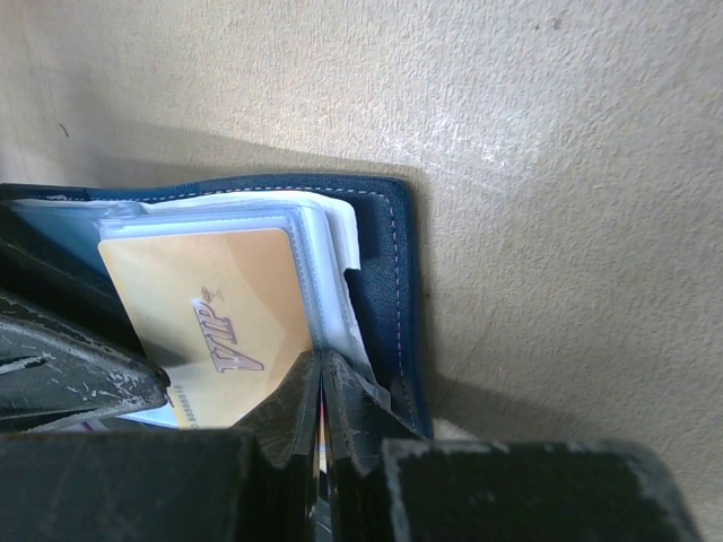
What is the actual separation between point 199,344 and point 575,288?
102 mm

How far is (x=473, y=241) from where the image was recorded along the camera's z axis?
0.346ft

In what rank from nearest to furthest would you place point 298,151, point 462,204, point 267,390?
point 462,204
point 298,151
point 267,390

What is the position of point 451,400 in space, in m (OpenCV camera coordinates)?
(0.024, 0.035, 0.133)

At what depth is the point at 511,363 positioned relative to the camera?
0.376 feet

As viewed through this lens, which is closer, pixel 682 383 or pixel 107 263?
pixel 682 383

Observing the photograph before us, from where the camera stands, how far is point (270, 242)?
4.70 inches

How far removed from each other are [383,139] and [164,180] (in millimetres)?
97

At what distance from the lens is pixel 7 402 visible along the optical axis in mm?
141

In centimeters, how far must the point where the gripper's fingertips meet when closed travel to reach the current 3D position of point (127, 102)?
11.0

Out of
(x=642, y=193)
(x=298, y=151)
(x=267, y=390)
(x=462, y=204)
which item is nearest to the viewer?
(x=642, y=193)

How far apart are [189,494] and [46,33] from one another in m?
0.205

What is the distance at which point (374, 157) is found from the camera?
111mm

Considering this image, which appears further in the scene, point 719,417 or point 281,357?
point 281,357

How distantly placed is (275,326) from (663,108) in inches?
3.87

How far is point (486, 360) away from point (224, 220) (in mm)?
72

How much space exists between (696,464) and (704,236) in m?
0.049

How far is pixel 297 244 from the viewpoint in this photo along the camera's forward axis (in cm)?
11.9

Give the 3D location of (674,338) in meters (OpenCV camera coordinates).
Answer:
(0.055, 0.012, 0.090)

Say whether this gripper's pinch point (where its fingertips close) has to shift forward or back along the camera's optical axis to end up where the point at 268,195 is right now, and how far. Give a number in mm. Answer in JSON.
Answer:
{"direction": "back", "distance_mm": 28}

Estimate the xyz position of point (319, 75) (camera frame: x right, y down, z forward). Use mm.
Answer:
(-10, -44, 109)

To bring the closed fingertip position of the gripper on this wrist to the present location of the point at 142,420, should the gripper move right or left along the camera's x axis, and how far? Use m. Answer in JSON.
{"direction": "left", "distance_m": 0.071}

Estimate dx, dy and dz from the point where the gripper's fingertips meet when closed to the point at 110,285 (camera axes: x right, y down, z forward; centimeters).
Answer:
(-6.8, -2.4, 0.2)

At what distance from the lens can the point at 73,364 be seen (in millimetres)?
134

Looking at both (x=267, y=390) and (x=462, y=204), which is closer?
(x=462, y=204)

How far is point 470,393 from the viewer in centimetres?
12.7

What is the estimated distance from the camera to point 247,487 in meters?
0.034
